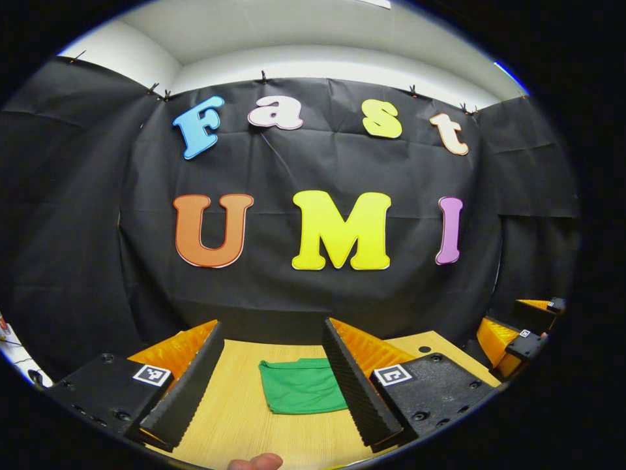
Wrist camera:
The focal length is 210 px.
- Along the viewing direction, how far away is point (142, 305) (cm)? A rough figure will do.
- around 58 cm
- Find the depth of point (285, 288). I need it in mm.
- around 676 mm
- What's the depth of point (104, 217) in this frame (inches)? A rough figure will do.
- around 19 in
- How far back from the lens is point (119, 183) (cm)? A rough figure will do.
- around 53 cm
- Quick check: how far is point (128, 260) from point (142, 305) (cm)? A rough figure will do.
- around 22 cm
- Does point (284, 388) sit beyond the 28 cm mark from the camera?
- yep
